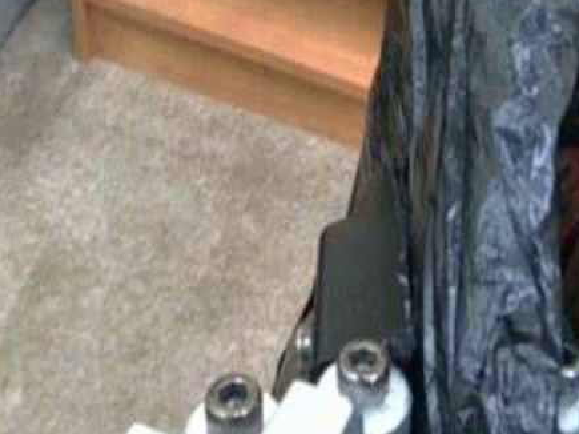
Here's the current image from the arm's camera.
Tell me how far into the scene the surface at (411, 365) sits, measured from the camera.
About 98mm.

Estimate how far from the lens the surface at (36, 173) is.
The depth is 598mm.

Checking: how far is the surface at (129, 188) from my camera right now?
Approximately 601mm.

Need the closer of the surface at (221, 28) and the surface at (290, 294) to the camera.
The surface at (290, 294) is in front.

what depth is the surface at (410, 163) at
107mm from the camera.

